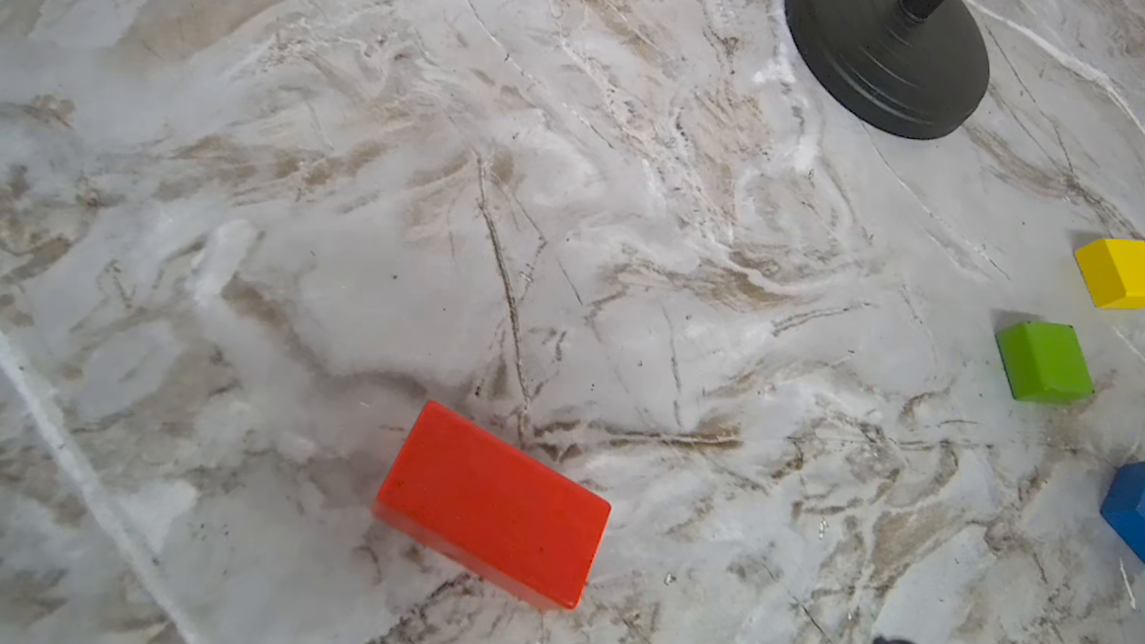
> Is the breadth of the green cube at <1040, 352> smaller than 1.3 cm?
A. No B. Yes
A
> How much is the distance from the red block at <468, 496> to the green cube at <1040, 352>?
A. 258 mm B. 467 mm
A
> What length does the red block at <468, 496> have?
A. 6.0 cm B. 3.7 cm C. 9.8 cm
A
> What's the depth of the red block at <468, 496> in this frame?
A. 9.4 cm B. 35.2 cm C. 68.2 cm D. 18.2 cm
D
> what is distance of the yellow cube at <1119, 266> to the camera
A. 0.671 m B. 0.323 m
B
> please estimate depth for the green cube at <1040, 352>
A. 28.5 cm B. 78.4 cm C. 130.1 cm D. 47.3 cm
A
